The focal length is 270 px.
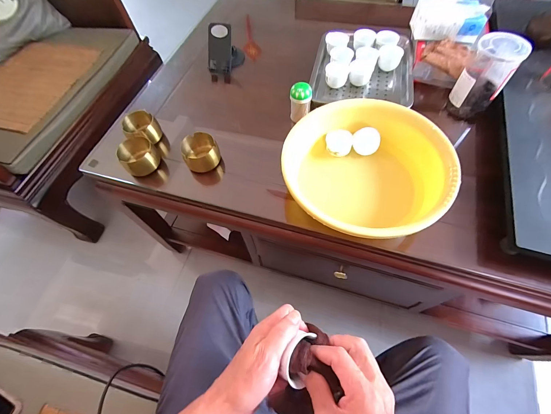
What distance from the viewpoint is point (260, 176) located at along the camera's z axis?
863 mm

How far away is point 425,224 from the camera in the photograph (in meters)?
0.416

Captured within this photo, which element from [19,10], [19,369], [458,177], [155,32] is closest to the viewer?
[458,177]

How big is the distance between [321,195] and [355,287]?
0.461m

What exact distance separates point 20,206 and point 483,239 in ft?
5.272

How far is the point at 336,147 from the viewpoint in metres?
0.561

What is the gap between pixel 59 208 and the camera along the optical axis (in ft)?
3.050

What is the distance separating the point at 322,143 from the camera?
22.13 inches

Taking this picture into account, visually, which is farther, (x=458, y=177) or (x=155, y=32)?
(x=155, y=32)

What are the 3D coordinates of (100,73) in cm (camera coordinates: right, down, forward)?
(-60.4, -46.0, 93.8)

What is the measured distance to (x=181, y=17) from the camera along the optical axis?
2314mm

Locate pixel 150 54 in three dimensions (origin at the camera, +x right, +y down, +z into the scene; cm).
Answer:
(-54.5, -66.2, 118.1)

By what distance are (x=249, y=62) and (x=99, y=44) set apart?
65.3 cm

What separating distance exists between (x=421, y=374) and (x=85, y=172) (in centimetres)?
79.4

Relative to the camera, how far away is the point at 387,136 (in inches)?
21.33

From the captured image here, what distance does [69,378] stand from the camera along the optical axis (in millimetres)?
539

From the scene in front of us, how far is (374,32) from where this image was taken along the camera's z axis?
26.46 inches

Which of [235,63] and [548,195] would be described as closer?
[548,195]

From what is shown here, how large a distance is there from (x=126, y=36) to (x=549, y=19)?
1.251 m

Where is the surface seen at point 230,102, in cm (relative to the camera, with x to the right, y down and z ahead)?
(-13.2, -30.5, 79.6)

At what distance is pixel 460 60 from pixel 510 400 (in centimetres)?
93.3

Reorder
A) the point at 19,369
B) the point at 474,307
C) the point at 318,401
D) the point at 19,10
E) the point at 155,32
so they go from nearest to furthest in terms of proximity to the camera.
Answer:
the point at 318,401, the point at 19,369, the point at 474,307, the point at 19,10, the point at 155,32
